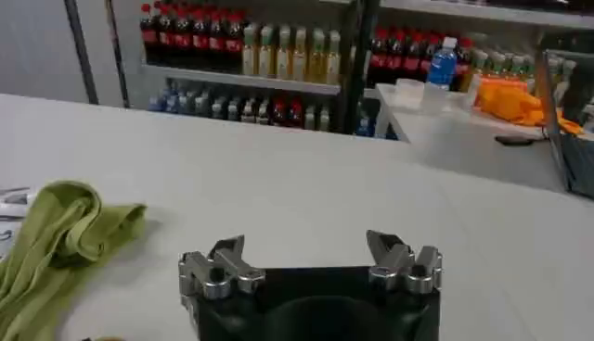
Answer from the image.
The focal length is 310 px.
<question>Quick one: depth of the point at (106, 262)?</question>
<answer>roughly 311 mm</answer>
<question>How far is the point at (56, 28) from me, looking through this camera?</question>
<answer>roughly 1830 mm</answer>
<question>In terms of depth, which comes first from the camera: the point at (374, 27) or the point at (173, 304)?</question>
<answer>the point at (173, 304)</answer>
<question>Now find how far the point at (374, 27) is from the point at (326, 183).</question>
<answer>roughly 873 mm</answer>
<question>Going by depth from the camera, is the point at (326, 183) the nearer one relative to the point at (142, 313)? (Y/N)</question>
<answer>N</answer>
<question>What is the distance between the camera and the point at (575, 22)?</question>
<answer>roughly 1175 mm</answer>
